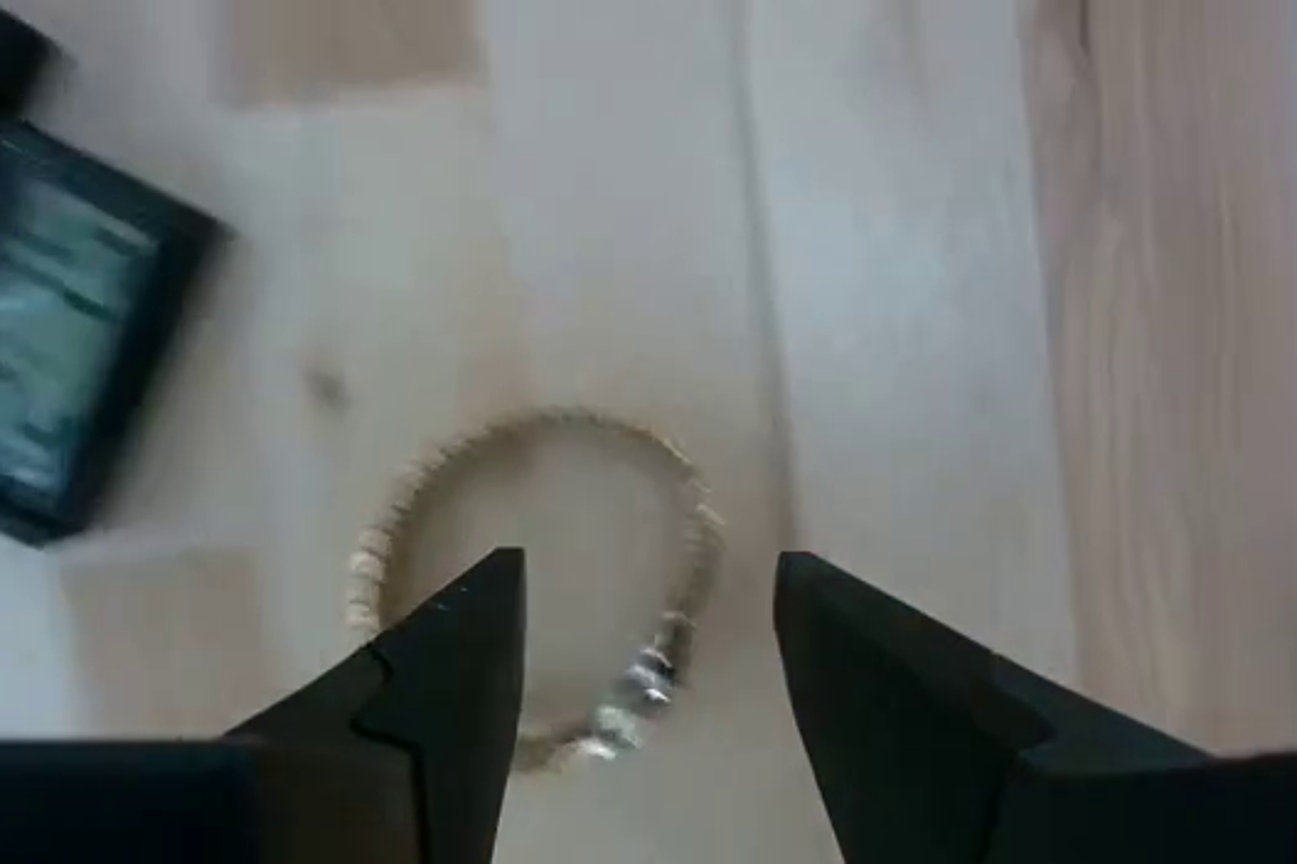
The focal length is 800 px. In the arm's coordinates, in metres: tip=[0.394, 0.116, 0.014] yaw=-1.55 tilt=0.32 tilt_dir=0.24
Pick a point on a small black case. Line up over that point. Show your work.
Small black case: at (30, 333)
Where the gripper would land: (648, 549)
Error right in the image ≈ -0.100 m
Error up in the image ≈ 0.035 m
Image right, in the arm's axes = (cos(yaw), sin(yaw)) = (cos(-1.55), sin(-1.55)) = (0.021, -1.000)
Image up, in the arm's axes = (-sin(yaw), cos(yaw)) = (1.000, 0.021)
Move = error right × image right + error up × image up = -0.100 × (0.021, -1.000) + 0.035 × (1.000, 0.021) = (0.033, 0.101) m
New position = tip + move = (0.394, 0.116) + (0.033, 0.101) = (0.427, 0.217) m
Length of the move = √(0.033² + 0.101²) = 0.106 m
Lined up before the move (within 0.02 m)? 0.106 ≥ 0.02, so no
